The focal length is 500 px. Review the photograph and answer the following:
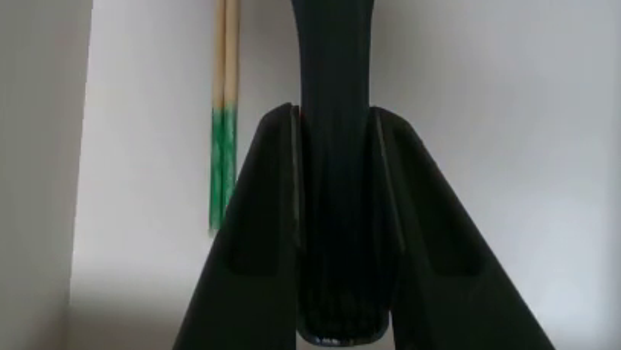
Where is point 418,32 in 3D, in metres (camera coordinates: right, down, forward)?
(0.059, -0.078, 0.270)

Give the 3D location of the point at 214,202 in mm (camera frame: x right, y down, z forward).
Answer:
(-55, 15, 284)

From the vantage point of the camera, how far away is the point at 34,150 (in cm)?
25.4

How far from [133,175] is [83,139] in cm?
3.6

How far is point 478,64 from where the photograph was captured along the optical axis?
26.2cm

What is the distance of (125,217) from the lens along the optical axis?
296mm

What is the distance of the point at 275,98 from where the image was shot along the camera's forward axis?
284mm

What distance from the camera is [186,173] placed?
29.2 centimetres

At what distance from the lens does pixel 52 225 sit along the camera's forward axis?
0.905 feet

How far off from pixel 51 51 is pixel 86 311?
15.4 centimetres

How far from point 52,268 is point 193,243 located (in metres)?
0.078

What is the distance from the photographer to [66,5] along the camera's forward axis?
26.1cm

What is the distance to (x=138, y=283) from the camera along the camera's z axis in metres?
0.299

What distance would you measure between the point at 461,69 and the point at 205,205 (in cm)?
16.3

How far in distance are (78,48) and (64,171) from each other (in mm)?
71

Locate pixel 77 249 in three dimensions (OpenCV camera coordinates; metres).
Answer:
(-0.140, 0.044, 0.298)

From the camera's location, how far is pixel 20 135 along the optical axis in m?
0.243

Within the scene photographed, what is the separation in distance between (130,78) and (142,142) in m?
0.038
